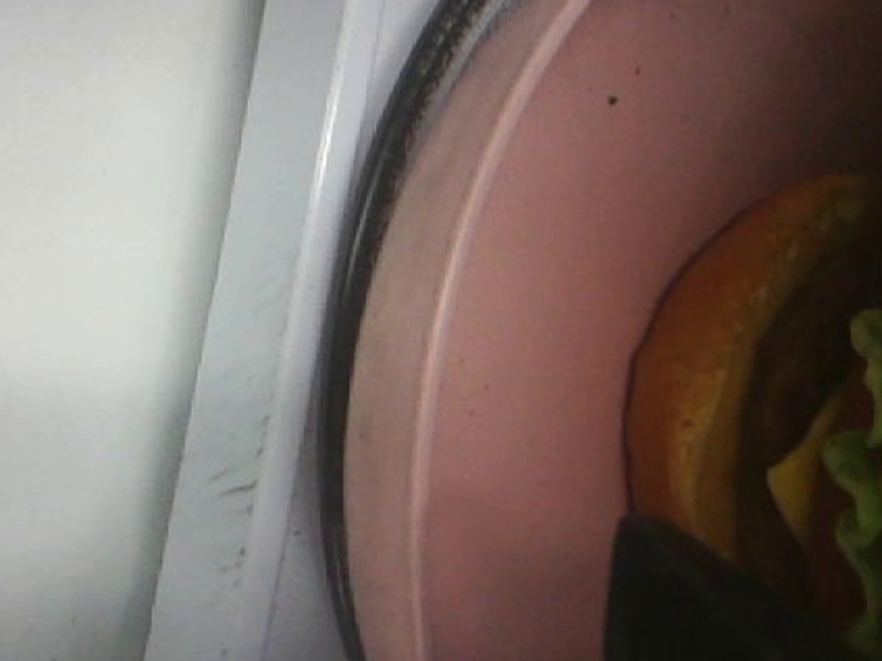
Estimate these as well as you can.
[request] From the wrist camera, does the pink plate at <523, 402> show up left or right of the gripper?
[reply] Right, that's it.
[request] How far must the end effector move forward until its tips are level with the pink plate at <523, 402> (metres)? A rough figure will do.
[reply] It's 0.09 metres.
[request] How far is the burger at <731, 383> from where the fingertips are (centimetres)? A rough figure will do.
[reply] 12 centimetres.
